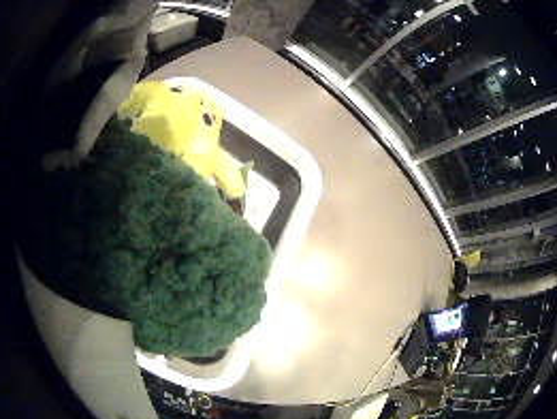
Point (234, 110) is 5 inches above the table.
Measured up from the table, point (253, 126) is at 5 inches.
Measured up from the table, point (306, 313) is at 0 inches.
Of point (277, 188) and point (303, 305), point (277, 188) is higher.
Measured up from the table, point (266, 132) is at 5 inches.
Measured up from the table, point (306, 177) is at 5 inches.
